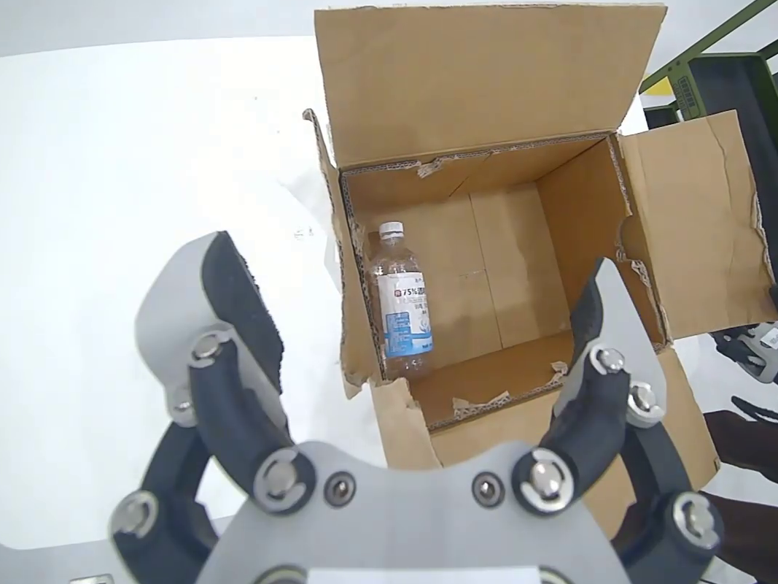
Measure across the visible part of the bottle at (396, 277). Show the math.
Real size: about 18.2 cm
Opposite edges: (389, 222), (410, 376)
Size in the image = sqrt((410 - 389)^2 + (376 - 222)^2) = 155 px
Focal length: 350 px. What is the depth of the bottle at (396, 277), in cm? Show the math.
Depth = focal length * real size / size in the image = 350 * 18.2 / 155 = 41.1 cm
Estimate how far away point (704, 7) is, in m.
1.601
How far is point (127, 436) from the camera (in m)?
0.372
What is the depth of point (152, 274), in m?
0.401
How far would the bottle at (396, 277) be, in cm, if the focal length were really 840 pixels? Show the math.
Depth = focal length * real size / size in the image = 840 * 18.2 / 155 = 98.6 cm
